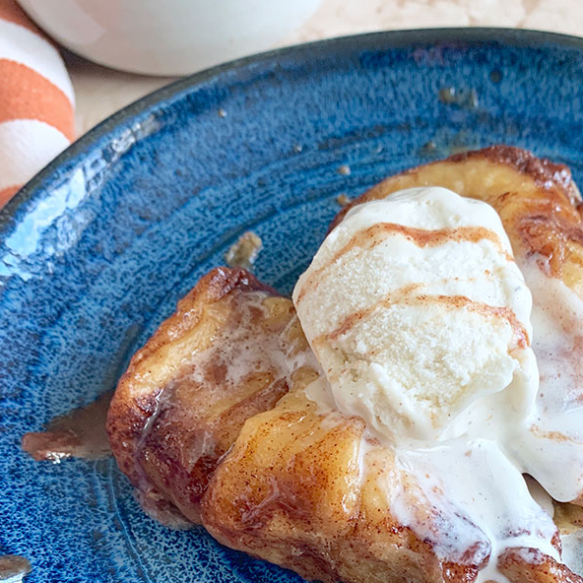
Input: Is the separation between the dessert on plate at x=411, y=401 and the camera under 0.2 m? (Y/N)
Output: N.
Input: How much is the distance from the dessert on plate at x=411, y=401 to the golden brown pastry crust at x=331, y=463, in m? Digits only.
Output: 0.024
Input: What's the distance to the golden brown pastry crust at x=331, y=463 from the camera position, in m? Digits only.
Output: 0.300
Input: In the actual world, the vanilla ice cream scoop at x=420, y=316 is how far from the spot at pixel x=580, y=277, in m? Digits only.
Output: 0.047
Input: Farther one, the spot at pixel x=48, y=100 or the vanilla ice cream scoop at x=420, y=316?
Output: spot at pixel x=48, y=100
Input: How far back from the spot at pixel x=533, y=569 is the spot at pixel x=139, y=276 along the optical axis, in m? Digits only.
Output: 0.075
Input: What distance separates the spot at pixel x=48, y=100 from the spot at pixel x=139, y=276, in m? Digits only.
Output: 0.089
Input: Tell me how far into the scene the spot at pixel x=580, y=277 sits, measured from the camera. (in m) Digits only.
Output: 0.330
